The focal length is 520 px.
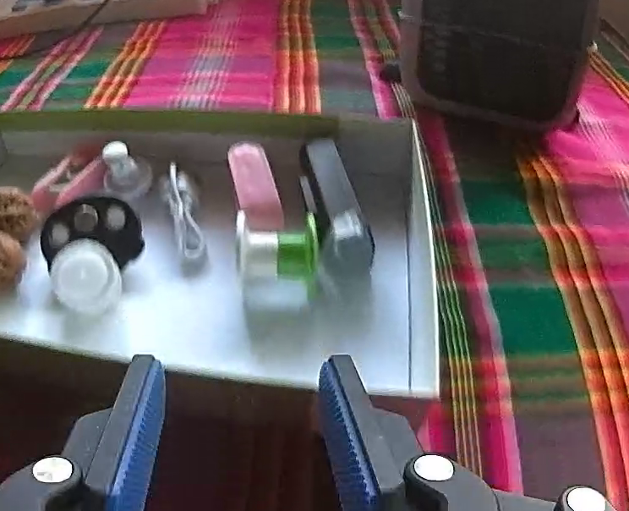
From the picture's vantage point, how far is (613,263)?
0.23m

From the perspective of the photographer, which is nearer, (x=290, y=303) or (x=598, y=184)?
(x=290, y=303)

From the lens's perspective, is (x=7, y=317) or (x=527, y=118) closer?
(x=7, y=317)

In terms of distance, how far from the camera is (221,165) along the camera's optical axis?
0.27 metres

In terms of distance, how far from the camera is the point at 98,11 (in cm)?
38.6

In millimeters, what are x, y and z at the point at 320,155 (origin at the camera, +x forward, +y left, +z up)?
(236, -3, 46)

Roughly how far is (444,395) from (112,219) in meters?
0.15

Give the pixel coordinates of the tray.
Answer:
[422, 265]

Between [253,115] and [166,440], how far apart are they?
15.6cm

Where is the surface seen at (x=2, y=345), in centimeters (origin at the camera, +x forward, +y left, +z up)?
(15.7, 10.8, -3.3)

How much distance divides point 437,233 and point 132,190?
0.486 feet

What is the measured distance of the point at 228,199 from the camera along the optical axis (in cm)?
25.2

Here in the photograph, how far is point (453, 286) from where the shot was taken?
0.730ft

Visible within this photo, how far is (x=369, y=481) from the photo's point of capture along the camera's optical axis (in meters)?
0.08

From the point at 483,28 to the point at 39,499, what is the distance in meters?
0.29

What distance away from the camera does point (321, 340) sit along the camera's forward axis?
19.9 centimetres

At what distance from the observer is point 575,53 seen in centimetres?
25.2

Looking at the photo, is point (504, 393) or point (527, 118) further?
point (527, 118)
